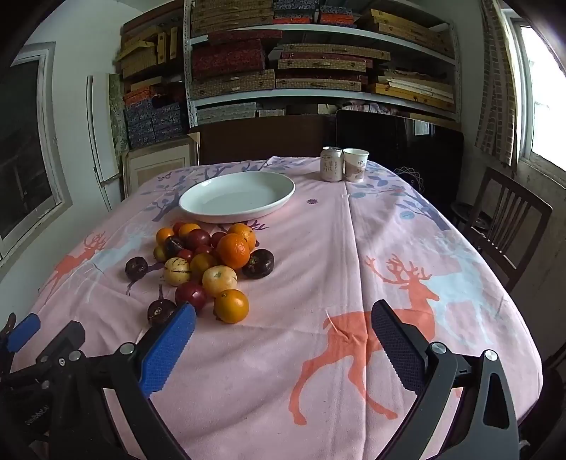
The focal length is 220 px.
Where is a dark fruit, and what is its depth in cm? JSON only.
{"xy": [260, 264], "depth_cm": 27.7}
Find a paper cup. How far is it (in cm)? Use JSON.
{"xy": [354, 157], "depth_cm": 51.3}
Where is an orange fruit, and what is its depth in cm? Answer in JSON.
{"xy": [232, 248], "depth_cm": 25.6}
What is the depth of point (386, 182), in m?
0.529
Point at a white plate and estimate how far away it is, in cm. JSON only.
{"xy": [246, 195], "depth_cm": 49.1}
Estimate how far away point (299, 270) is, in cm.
28.9
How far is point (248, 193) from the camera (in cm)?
49.9
